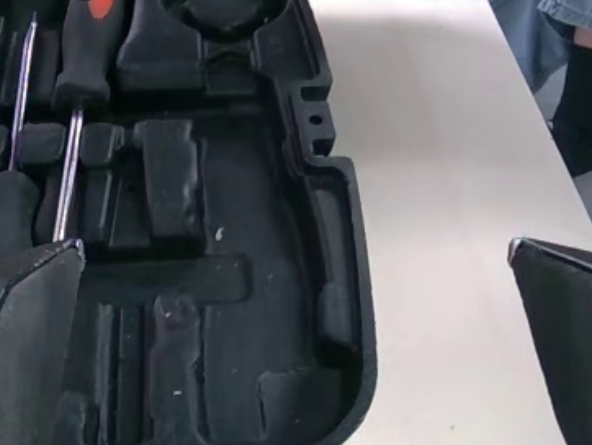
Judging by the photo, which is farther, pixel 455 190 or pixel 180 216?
pixel 455 190

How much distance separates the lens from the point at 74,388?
17.8 cm

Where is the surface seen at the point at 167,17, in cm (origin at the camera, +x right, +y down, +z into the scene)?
(-5.4, -8.7, 27.2)

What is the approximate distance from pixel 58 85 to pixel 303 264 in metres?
0.12

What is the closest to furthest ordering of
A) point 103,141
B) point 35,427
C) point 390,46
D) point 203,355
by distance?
point 35,427, point 203,355, point 103,141, point 390,46

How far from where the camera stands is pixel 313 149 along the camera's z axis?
229mm

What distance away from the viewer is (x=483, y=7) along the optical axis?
0.33m

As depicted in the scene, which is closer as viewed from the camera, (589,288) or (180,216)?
(589,288)

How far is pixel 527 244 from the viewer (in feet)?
0.33

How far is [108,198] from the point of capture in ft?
0.72

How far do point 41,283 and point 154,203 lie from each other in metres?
0.14

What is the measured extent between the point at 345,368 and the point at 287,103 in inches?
4.18

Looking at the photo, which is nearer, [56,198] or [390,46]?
[56,198]

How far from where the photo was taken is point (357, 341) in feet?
0.62

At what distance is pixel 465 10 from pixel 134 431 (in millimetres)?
259

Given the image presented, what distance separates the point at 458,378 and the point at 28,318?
161mm

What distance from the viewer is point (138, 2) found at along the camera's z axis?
0.28m

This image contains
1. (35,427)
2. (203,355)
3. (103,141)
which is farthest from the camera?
(103,141)

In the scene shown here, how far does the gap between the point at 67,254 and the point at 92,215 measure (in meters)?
0.13

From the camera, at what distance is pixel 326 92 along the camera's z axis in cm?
24.9

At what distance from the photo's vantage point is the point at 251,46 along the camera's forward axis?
0.891 ft

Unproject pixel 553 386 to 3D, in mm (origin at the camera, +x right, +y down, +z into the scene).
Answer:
(36, 23, 94)

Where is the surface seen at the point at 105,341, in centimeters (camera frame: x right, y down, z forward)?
(-5.7, 3.6, 19.1)
